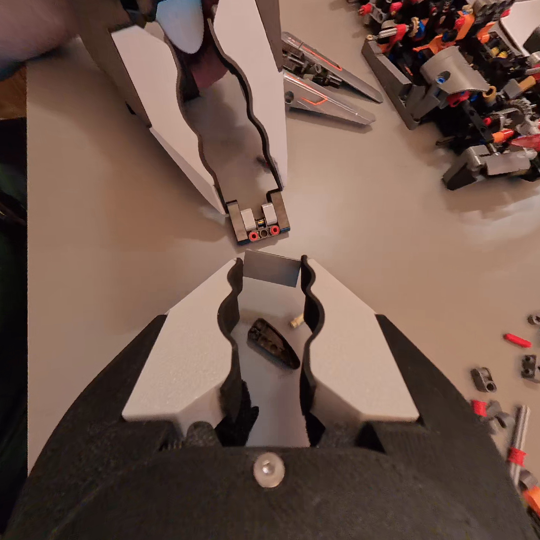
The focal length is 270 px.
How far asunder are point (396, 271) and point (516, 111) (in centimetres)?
16.3

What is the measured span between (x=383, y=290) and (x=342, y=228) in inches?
2.18

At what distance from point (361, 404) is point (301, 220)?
0.526 feet

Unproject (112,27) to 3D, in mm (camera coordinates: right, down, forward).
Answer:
(-76, -116, 138)

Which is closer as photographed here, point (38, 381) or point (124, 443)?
point (124, 443)

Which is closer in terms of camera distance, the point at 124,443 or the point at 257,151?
the point at 124,443

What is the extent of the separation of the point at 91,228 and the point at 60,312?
6.4 centimetres

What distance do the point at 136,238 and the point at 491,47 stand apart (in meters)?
0.324

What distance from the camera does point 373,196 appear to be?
216 mm

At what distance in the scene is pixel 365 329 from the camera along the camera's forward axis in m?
0.085

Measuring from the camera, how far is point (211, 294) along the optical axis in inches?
4.00

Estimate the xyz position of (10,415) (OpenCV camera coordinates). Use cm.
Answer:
(-19.3, 10.9, 19.3)

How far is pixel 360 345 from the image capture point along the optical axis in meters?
0.079

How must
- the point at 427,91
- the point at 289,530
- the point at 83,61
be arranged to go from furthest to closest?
the point at 83,61, the point at 427,91, the point at 289,530

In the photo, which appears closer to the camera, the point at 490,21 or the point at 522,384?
the point at 522,384

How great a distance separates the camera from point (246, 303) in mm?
184

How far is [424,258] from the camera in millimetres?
198

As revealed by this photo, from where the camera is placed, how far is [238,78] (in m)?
0.163

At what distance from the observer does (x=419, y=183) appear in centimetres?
22.1

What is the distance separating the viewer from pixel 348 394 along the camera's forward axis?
0.214 ft

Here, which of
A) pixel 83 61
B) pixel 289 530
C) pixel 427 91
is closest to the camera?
pixel 289 530

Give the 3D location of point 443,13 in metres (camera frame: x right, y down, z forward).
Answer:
(0.140, -0.205, 0.227)

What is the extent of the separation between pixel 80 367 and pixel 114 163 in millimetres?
156
